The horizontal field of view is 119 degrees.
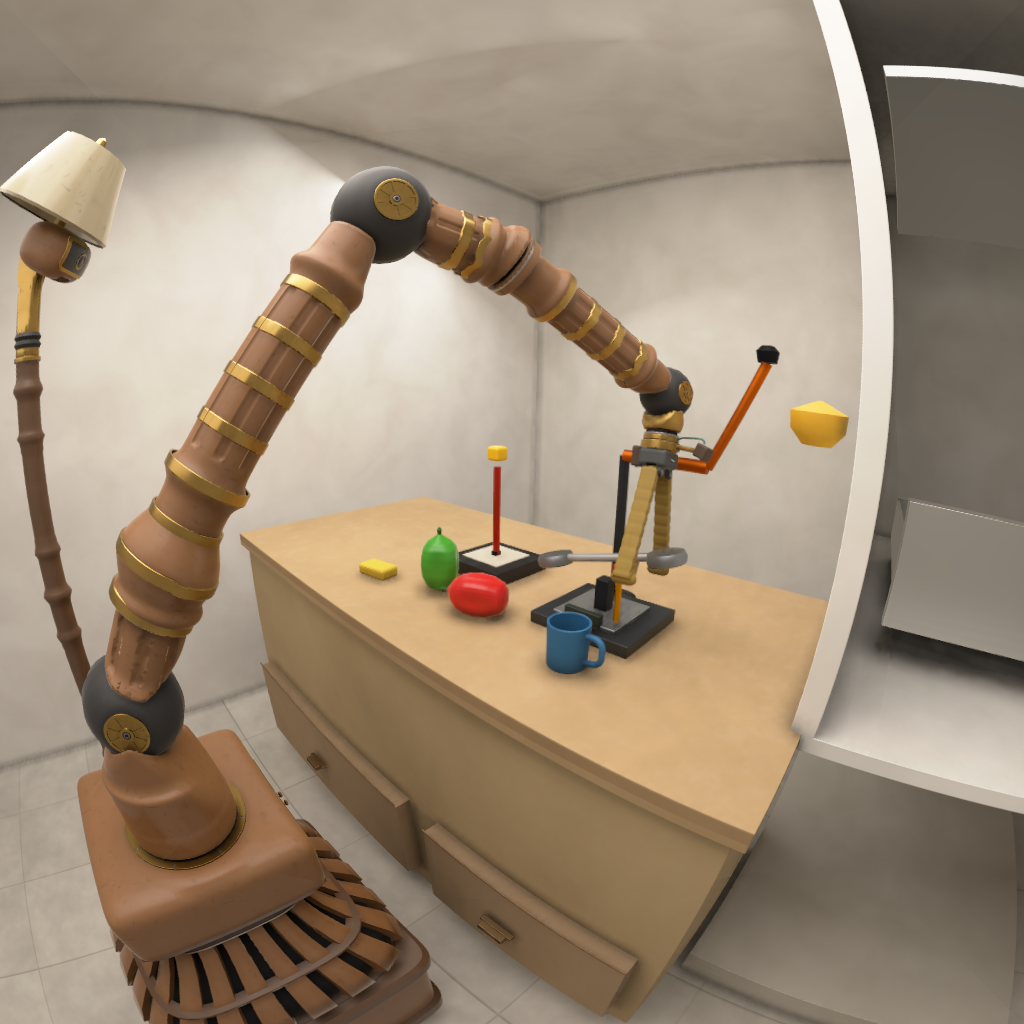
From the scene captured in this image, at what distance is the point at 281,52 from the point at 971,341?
2.637 metres

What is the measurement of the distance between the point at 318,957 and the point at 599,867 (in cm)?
49.4

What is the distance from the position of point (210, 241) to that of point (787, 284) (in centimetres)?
250.2

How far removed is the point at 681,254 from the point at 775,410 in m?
0.944

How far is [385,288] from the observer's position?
2114mm

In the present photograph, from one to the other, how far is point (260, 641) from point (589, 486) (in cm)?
198.3

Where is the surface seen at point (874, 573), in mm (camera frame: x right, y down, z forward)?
(1074, 182, 1180)

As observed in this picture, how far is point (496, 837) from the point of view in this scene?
2.604 ft

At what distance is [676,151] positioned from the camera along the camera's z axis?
1845 mm

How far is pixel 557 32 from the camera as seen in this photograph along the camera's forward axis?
3.453 ft

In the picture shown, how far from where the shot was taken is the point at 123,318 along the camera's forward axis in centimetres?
129.9

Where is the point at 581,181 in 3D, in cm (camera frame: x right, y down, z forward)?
(39.5, -187.7, 235.0)

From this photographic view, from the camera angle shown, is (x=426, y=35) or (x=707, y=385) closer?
(x=426, y=35)

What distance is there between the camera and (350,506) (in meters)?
2.223

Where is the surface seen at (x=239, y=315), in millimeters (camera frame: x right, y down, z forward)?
(-1081, -779, 1644)

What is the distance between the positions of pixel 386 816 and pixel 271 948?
55.0 centimetres

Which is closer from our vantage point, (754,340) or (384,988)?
(384,988)

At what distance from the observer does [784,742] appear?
569 mm

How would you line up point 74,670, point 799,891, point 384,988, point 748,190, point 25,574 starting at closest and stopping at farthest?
point 74,670 → point 384,988 → point 799,891 → point 25,574 → point 748,190

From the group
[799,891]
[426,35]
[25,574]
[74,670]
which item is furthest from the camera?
[25,574]

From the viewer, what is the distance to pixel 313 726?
1244 mm

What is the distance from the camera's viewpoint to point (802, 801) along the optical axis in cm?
123.0
